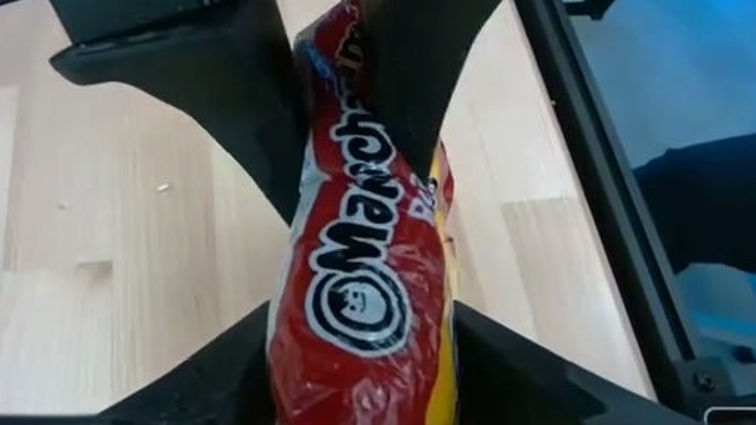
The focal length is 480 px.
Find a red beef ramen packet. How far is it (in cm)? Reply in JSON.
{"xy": [361, 356], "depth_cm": 6.8}
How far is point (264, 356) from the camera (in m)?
0.080
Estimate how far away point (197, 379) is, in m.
0.068
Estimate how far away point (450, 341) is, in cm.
8.0
